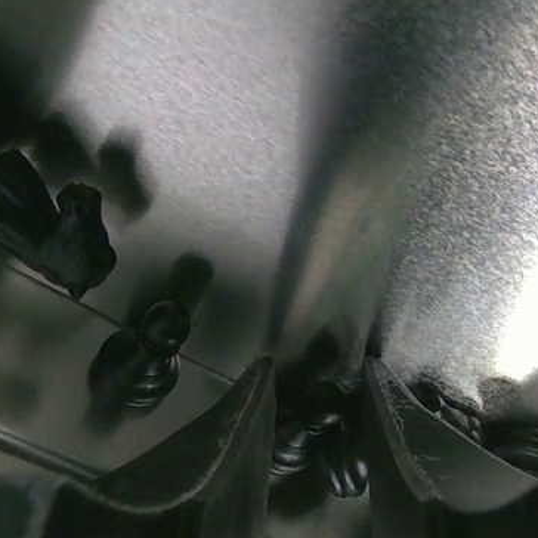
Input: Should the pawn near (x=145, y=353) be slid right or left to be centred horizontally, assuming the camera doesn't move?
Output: Right
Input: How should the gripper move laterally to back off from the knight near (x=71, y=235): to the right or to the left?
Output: Right
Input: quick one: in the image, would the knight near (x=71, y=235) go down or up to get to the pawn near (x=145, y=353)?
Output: Down
